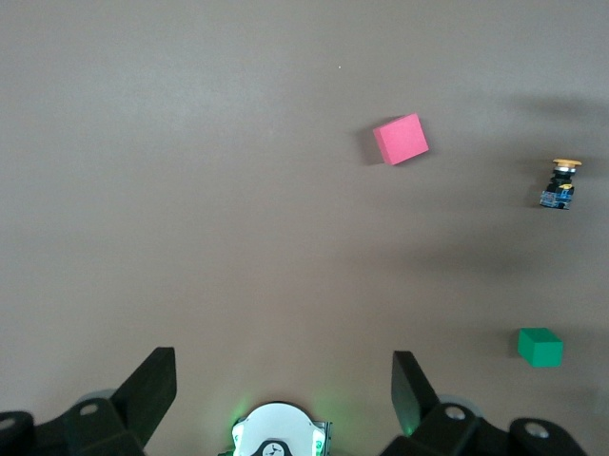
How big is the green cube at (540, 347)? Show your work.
Actual size ≈ 7.0 cm
Edges: (540, 328), (540, 367)
Size in pixels = 367 − 328 = 39 px
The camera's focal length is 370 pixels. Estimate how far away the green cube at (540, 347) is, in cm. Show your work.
Distance from the camera = focal length × actual size ÷ size in pixels = 370 × 7.0 ÷ 39 = 66.4 cm
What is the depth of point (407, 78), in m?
0.59
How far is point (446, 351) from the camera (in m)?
0.71
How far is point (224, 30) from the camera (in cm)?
57.9
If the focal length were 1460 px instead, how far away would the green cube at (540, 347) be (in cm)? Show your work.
Distance from the camera = focal length × actual size ÷ size in pixels = 1460 × 7.0 ÷ 39 = 262.1 cm
